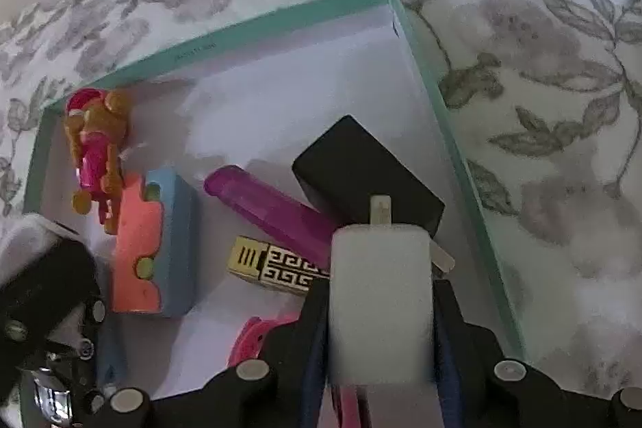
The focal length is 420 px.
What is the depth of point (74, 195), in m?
0.167
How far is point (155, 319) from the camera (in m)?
0.174
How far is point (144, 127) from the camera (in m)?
0.222
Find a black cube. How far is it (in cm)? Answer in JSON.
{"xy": [360, 177], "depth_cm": 14.9}
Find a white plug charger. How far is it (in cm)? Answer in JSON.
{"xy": [381, 300], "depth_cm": 10.3}
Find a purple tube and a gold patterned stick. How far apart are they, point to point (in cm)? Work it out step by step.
Purple tube: at (273, 211), depth ≈ 17.8 cm
Gold patterned stick: at (279, 266), depth ≈ 16.4 cm
Difference across the image ≈ 2.2 cm
Depth difference = 17.8 - 16.4 = 1.4 cm
Total distance = sqrt(difference across the image^2 + depth difference^2) = sqrt(2.2^2 + 1.4^2) = 2.6 cm
